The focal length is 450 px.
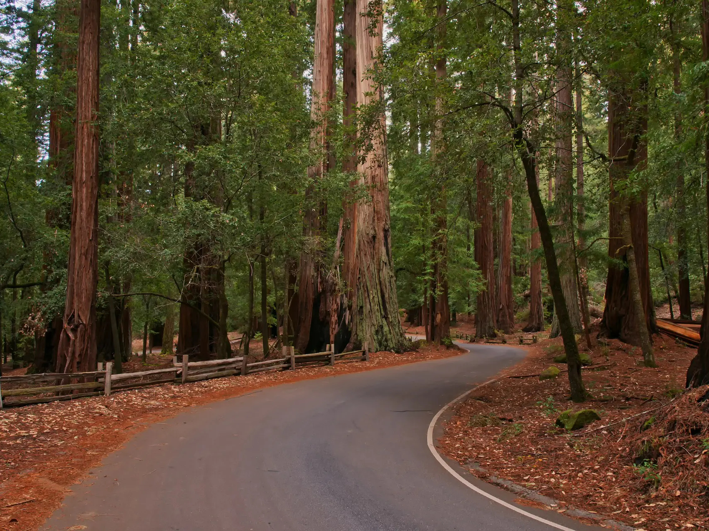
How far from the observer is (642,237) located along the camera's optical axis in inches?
613

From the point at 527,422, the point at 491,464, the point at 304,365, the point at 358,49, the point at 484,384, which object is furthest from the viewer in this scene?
the point at 358,49

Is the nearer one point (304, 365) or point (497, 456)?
point (497, 456)

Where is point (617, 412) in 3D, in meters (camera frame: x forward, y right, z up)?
(8.15, 4.65, -2.60)

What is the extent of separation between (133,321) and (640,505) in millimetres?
30429

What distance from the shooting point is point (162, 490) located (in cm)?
525

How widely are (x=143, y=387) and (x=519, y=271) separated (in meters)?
46.3

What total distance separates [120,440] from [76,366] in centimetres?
474

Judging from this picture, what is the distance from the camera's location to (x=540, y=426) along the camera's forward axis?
26.7ft

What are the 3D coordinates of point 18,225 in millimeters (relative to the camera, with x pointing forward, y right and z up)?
(14671, -11226, 1342)

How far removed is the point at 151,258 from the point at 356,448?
921cm

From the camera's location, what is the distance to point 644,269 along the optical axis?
51.6ft

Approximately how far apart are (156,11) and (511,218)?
28.9m

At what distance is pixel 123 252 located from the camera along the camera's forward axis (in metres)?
12.8

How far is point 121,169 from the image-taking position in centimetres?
1534

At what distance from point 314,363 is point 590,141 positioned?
37.5 feet

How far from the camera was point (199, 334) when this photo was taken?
19.0m

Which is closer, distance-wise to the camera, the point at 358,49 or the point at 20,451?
the point at 20,451

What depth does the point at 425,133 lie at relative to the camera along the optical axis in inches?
446

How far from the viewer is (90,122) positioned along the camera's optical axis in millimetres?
11774

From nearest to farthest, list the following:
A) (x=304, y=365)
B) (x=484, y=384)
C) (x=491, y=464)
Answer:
(x=491, y=464)
(x=484, y=384)
(x=304, y=365)

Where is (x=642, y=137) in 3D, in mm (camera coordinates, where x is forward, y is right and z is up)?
(8599, 5358, 2396)

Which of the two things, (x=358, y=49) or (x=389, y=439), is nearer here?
(x=389, y=439)
